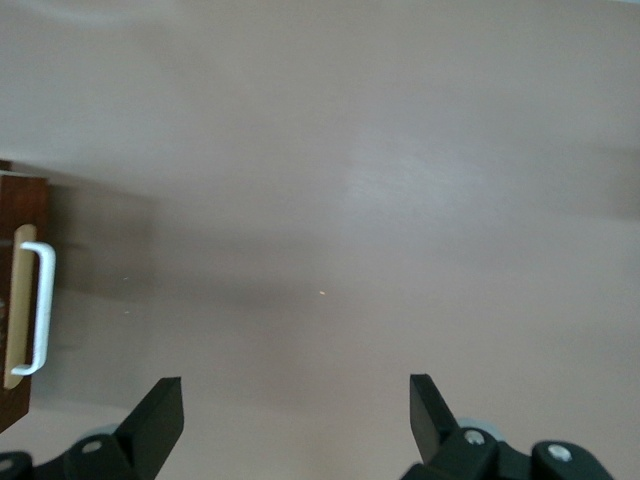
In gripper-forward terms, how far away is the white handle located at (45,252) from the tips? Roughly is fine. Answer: 31 centimeters.
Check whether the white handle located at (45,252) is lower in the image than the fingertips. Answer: No.
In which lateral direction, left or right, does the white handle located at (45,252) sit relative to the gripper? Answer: Left.
